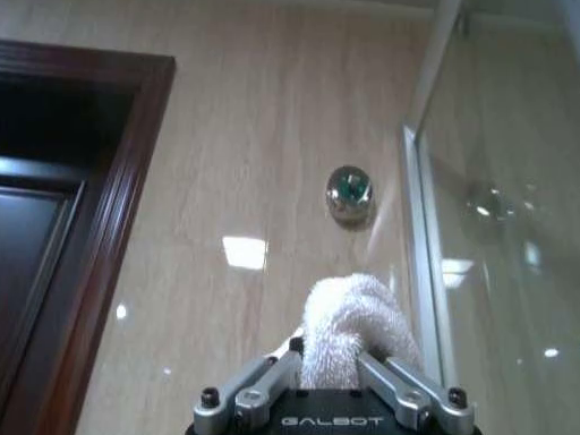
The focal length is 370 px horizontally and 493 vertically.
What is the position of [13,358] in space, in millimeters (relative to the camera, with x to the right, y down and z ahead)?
(-508, 195, 691)

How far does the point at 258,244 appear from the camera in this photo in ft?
2.226

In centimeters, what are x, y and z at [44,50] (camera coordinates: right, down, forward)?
(-55.3, -28.3, 86.0)

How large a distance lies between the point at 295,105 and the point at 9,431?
694 millimetres

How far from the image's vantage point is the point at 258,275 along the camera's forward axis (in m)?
0.651

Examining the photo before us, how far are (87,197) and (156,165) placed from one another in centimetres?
21.0

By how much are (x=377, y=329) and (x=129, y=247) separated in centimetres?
59.3

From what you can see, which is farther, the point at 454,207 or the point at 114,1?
the point at 114,1

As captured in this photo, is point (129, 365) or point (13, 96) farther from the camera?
point (13, 96)

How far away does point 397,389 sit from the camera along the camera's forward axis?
0.452 feet

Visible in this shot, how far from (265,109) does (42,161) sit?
1.727 ft

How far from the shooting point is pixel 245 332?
0.606 m

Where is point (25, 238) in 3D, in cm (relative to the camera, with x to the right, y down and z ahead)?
(-56.1, 3.4, 80.3)

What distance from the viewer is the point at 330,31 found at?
3.096 feet

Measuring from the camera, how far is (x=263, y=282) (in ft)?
2.118

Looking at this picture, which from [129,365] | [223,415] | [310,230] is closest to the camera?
[223,415]

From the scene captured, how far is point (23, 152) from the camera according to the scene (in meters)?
0.880

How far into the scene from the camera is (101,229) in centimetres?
67.3

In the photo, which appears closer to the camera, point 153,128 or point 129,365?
point 129,365

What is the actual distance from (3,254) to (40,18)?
0.467m

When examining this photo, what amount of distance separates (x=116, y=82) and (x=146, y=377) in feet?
1.627

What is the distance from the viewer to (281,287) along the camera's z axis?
25.24 inches

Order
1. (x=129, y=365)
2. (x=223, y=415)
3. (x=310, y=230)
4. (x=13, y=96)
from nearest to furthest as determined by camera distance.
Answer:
(x=223, y=415) < (x=129, y=365) < (x=310, y=230) < (x=13, y=96)
